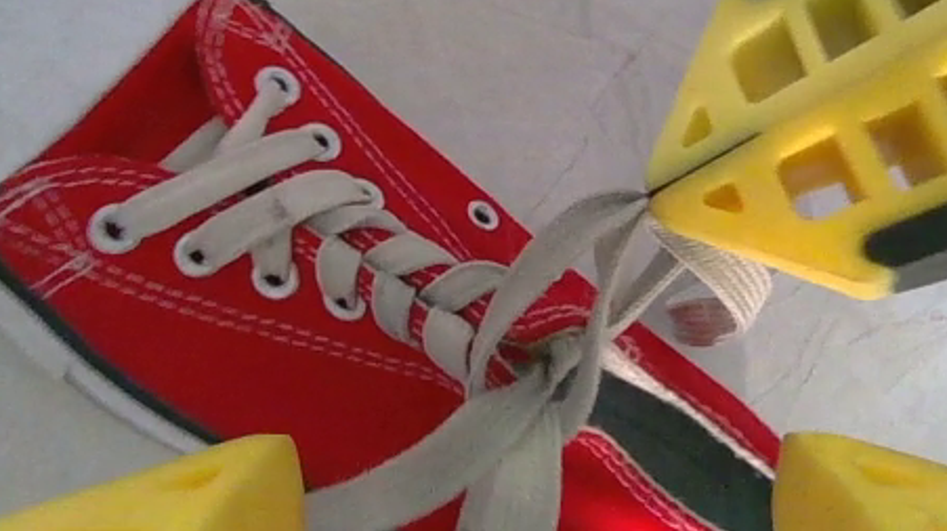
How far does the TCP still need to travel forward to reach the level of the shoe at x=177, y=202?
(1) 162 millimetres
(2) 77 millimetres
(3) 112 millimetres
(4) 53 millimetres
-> (2) 77 millimetres
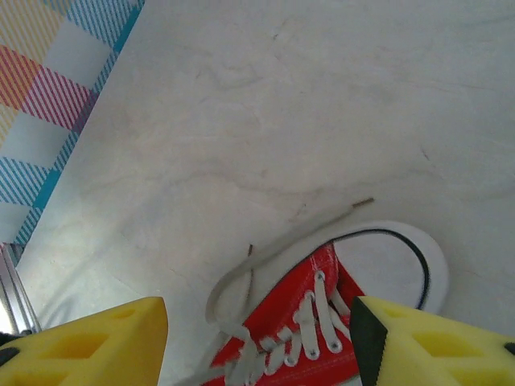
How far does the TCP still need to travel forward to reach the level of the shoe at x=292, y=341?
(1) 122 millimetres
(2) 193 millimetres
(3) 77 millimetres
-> (3) 77 millimetres
